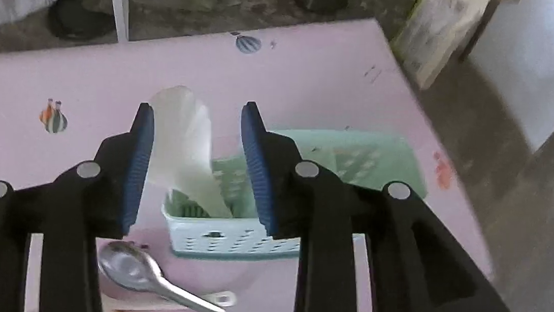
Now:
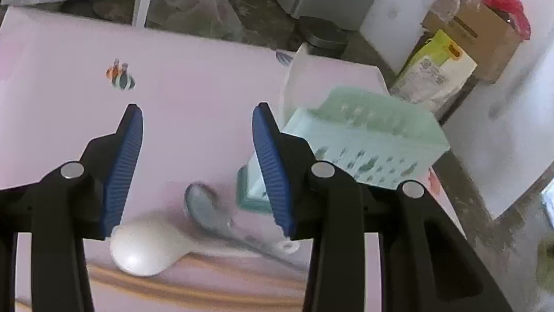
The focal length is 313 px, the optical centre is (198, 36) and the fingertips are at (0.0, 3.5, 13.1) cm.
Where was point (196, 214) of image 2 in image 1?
[114, 273]
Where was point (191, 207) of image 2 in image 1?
[108, 266]
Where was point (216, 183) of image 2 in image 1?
[150, 229]
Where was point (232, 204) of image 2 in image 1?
[164, 252]
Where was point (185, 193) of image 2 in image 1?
[101, 253]
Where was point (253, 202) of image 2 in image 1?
[184, 251]
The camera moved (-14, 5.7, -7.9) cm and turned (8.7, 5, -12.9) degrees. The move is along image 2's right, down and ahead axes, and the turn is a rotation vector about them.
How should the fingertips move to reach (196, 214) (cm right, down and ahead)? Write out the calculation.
Match in image 1: (114, 273)
Lens distortion: too large to triangulate
Estimated depth ~ 25.6 cm
Right of the camera ~ -0.2 cm
Down from the camera ~ 16.4 cm
From the fingertips = (right, down, depth) - fingertips = (-0.2, 16.4, 25.6) - (0.0, 3.5, 13.1) = (-0.2, 12.9, 12.5) cm
Between the fingers? no
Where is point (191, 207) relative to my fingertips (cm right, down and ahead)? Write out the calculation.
Match in image 1: (108, 266)
Lens distortion: too large to triangulate
Estimated depth ~ 25.7 cm
Right of the camera ~ -0.7 cm
Down from the camera ~ 15.7 cm
From the fingertips = (right, down, depth) - fingertips = (-0.7, 15.7, 25.7) - (0.0, 3.5, 13.1) = (-0.7, 12.2, 12.6) cm
Between the fingers? no
